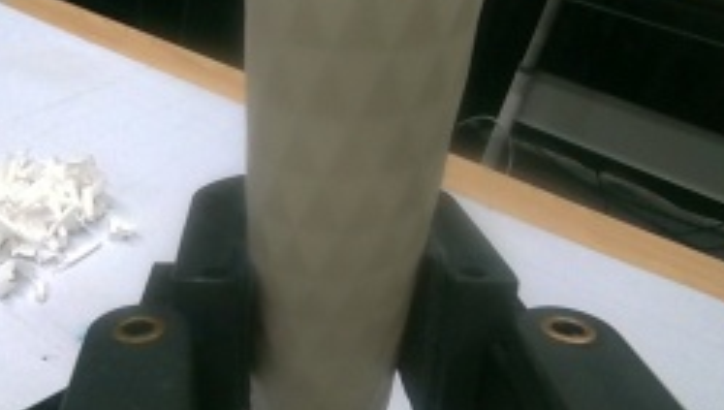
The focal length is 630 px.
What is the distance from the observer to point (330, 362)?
86 mm

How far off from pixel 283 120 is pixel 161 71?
0.568 metres

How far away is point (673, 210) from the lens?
6.502ft

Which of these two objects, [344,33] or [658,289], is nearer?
[344,33]

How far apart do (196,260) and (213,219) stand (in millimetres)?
12

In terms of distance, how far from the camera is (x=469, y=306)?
7.9 centimetres

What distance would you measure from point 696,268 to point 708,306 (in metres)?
0.087

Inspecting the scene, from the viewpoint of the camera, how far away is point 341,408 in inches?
3.59

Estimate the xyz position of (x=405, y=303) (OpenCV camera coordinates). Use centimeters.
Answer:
(0.6, 1.3, 8.7)

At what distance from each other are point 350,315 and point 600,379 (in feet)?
0.096

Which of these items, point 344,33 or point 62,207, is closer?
point 344,33

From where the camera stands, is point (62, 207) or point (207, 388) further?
point (62, 207)

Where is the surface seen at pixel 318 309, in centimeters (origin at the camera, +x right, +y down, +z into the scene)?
(-0.6, 1.3, 8.1)

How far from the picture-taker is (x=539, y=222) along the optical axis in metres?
0.511

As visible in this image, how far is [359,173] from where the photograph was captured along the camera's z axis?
71mm

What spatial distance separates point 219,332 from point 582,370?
0.133 feet

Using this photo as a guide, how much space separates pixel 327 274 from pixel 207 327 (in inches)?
0.63

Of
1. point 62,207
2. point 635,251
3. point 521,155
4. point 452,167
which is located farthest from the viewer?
point 521,155

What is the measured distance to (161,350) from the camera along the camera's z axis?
6.6 cm

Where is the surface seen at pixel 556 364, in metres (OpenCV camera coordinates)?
(0.020, 0.017, 0.069)

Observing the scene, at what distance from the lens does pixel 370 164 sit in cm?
7.0

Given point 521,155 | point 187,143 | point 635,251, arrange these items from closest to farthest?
1. point 187,143
2. point 635,251
3. point 521,155

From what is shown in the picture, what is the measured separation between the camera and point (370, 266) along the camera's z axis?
0.257 ft
